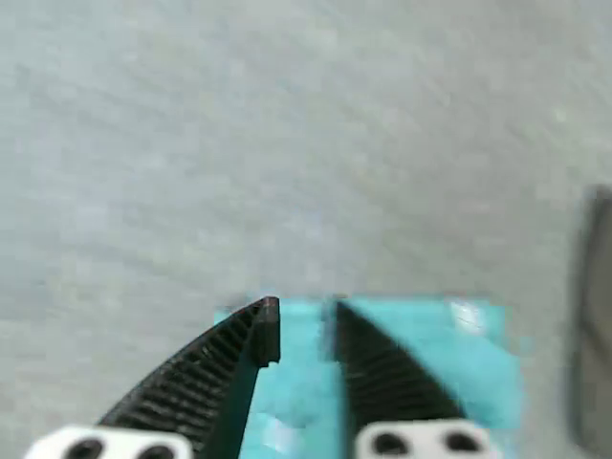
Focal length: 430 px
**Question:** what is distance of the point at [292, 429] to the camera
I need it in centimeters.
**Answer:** 24.9 cm

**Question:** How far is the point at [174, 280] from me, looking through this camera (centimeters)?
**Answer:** 23.9 cm

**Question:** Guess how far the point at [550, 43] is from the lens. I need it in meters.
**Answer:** 0.265 m

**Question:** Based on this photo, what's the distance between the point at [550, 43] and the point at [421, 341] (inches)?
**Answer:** 7.8 in

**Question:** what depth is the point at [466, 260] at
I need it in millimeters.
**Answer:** 264 mm

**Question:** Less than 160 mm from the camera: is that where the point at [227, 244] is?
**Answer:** no

